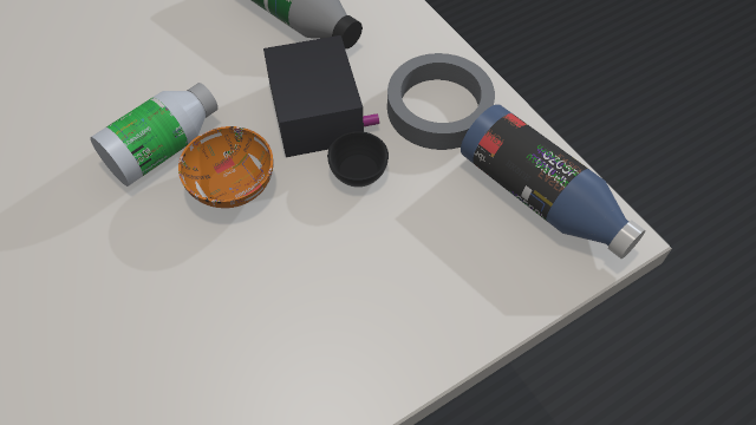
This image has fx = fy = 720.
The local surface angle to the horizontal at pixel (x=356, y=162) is 0 deg.
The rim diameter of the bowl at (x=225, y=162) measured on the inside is 77 mm.
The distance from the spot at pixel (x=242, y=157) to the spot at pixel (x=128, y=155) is 99 mm.
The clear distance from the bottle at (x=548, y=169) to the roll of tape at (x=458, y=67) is 9 mm.
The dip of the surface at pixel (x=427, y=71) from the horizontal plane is 89 deg.
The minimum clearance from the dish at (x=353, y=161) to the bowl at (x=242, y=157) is 47 mm.
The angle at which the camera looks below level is 57 deg.
